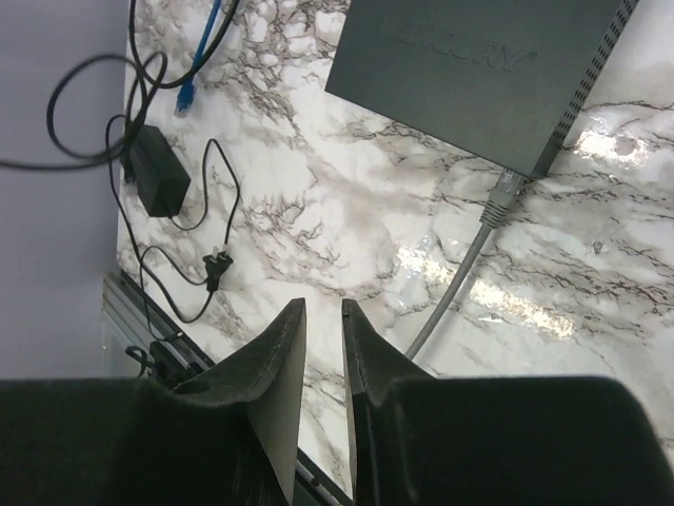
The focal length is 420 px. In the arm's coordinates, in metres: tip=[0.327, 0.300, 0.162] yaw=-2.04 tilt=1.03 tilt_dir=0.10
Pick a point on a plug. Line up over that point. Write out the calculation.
Plug: at (506, 195)
Where the gripper would land: (485, 273)
Error right in the image ≈ 0.019 m
Error up in the image ≈ 0.046 m
Image right, in the arm's axes = (cos(yaw), sin(yaw)) = (cos(-2.04), sin(-2.04)) = (-0.452, -0.892)
Image up, in the arm's axes = (-sin(yaw), cos(yaw)) = (0.892, -0.452)
Move = error right × image right + error up × image up = 0.019 × (-0.452, -0.892) + 0.046 × (0.892, -0.452) = (0.032, -0.038) m
Goal = tip + move = (0.327, 0.300) + (0.032, -0.038) = (0.359, 0.262) m
Length of the move = √(0.032² + (-0.038)²) = 0.050 m
Lined up to begin with (within 0.02 m)? 0.050 ≥ 0.02, so no
